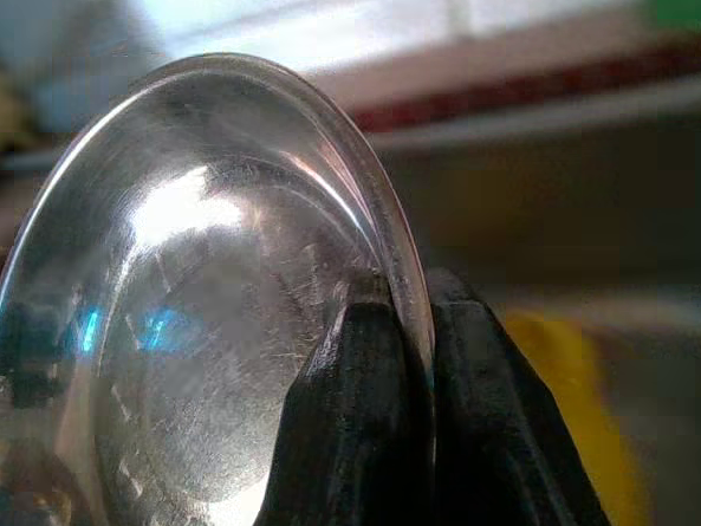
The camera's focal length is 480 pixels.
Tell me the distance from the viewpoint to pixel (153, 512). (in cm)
13.6 centimetres

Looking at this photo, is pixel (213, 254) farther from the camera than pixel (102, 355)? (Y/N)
N

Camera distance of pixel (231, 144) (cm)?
13.2 centimetres

